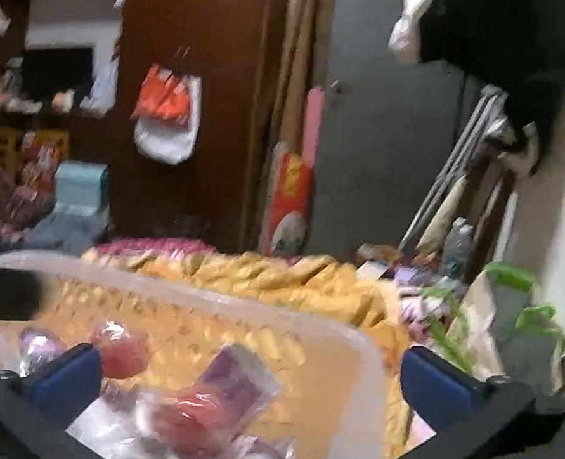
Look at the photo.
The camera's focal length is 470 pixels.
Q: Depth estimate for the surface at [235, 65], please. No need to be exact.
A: Roughly 2.3 meters from the viewpoint.
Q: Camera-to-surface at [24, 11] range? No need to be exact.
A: I'd say 2.8 meters.
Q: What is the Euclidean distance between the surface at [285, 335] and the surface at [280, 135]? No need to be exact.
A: It's about 2.4 meters.
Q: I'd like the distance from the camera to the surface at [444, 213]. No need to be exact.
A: Around 1.7 meters.
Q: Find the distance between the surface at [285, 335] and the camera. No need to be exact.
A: The camera is 0.3 meters from the surface at [285, 335].
